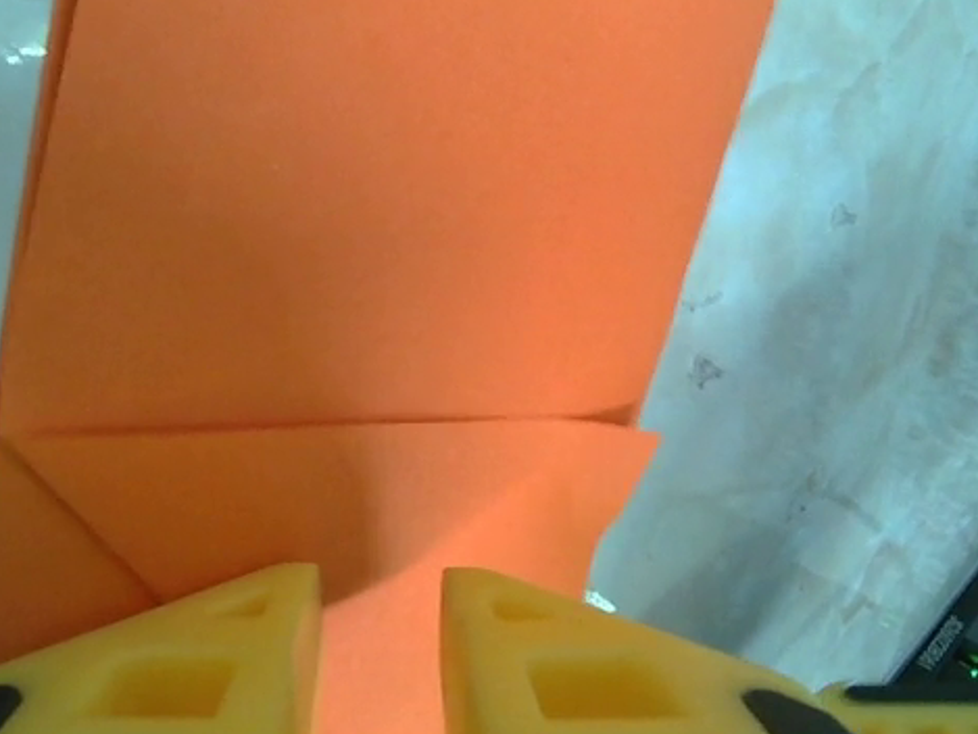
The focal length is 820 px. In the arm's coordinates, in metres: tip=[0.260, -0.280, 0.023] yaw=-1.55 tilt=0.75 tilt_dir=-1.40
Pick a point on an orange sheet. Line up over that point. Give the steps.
Orange sheet: pixel (405, 59)
Going straight down, the gripper lands at: (344, 575)
Offset right in the picture ~ 0.010 m
Offset up in the picture ~ 0.059 m
Picture right, in the arm's axes = (cos(yaw), sin(yaw)) = (cos(-1.55), sin(-1.55)) = (0.021, -1.000)
Picture up, in the arm's axes = (-sin(yaw), cos(yaw)) = (1.000, 0.021)
Move = offset right * picture right + offset up * picture up = 0.010 * (0.021, -1.000) + 0.059 * (1.000, 0.021) = (0.059, -0.009) m
Target = tip + move = (0.260, -0.280) + (0.059, -0.009) = (0.319, -0.289) m
Length of the move = sqrt(0.059**2 + (-0.009)**2) = 0.060 m
Lined up already (within 0.02 m)? 0.060 >= 0.02, so no
